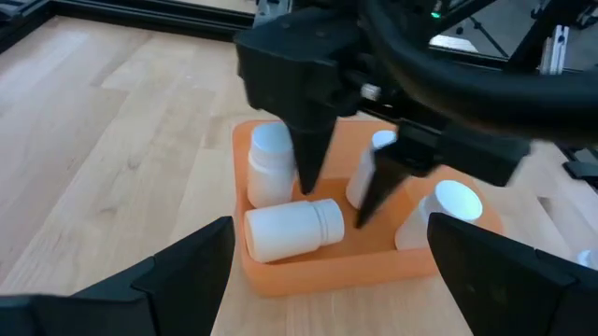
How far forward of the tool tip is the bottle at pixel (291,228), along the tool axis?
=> approximately 9.4 cm
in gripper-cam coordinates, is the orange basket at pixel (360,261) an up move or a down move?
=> down
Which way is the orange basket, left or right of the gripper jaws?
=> right
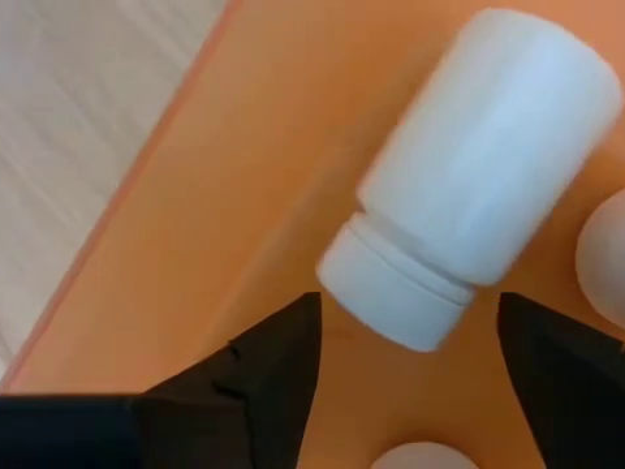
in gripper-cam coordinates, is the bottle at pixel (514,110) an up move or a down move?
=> up
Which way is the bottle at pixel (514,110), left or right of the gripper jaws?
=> right
